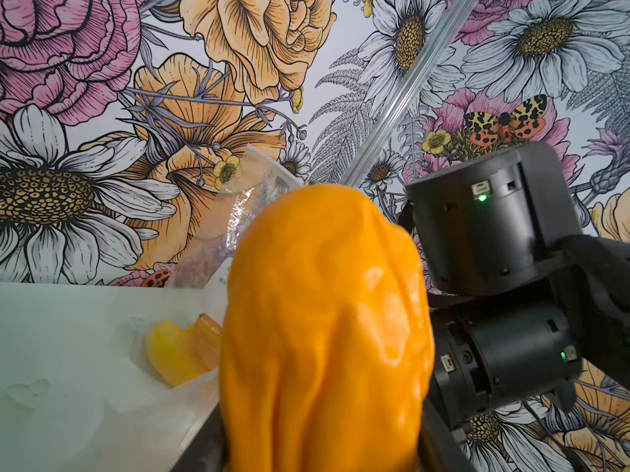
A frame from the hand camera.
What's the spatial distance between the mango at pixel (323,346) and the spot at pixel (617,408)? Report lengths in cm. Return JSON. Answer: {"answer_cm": 70.7}
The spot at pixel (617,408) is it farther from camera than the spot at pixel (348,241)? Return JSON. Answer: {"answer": true}
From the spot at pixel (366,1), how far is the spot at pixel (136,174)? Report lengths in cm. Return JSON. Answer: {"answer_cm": 49.7}
